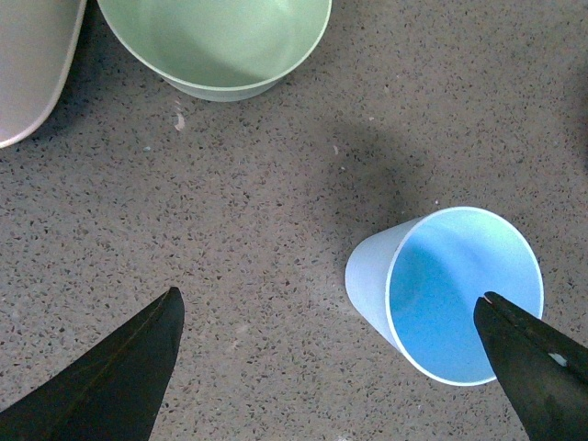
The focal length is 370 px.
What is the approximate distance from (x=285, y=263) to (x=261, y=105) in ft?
0.328

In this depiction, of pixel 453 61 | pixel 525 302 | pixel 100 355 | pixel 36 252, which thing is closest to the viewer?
pixel 100 355

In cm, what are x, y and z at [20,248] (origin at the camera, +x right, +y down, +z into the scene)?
(-14.8, 1.2, 19.7)

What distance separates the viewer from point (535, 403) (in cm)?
8.0

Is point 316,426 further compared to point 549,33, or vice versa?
point 549,33

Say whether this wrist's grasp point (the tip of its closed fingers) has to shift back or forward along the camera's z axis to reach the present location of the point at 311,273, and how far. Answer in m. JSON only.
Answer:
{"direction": "forward", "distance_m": 0.127}

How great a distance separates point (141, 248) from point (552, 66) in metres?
0.325

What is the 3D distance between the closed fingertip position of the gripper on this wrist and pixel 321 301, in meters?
0.130

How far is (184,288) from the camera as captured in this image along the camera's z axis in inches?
8.38

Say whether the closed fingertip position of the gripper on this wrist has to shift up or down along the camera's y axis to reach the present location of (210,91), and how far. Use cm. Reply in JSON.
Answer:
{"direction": "up", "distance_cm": 8.8}

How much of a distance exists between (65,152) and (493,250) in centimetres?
23.5

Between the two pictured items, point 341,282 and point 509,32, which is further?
point 509,32

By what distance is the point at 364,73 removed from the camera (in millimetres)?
246

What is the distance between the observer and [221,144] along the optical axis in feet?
0.732

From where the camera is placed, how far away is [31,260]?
198mm

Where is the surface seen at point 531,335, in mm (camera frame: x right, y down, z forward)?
(53, 24, 80)

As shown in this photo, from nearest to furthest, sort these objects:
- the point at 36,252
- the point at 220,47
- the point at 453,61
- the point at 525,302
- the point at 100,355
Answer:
the point at 100,355 → the point at 525,302 → the point at 36,252 → the point at 220,47 → the point at 453,61

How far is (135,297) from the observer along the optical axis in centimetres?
20.7

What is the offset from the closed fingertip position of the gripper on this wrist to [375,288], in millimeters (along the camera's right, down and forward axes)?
(28, 7, 64)

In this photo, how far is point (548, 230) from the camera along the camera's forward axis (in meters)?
0.266

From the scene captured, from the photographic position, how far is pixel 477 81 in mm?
264

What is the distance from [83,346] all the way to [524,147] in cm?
31.9

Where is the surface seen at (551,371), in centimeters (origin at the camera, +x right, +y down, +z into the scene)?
(5.3, 3.0, 7.5)

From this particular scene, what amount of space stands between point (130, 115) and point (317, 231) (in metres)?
0.131

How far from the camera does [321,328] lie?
0.228 meters

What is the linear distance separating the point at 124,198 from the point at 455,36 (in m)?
0.253

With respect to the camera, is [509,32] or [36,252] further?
[509,32]
